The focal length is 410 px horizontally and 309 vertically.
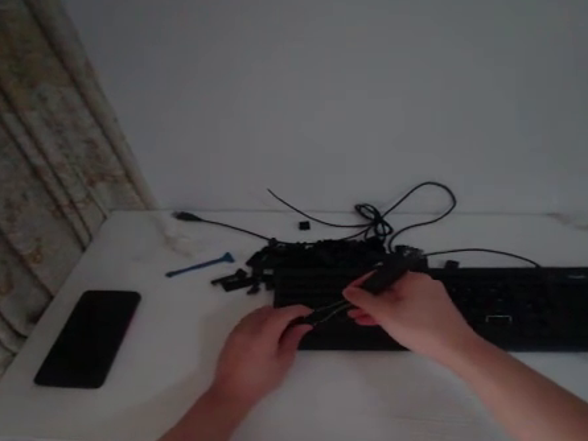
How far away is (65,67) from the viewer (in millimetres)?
469

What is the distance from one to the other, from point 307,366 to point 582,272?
1.236 ft

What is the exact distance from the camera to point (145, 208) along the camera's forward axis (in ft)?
2.194

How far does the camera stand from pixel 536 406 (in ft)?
0.826

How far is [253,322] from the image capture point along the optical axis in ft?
1.328

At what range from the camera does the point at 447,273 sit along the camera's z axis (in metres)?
0.534

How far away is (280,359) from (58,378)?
25.2cm

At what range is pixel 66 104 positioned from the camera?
1.630 feet

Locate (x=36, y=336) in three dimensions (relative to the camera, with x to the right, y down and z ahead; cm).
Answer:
(-31.2, 18.7, 46.7)

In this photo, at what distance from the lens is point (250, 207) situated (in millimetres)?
663

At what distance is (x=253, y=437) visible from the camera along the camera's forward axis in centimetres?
37.8

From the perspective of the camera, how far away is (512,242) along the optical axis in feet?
1.882

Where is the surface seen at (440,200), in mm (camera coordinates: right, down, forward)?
(216, -36, 628)

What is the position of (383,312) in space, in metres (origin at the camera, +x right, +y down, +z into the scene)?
(0.078, 0.108, 0.351)
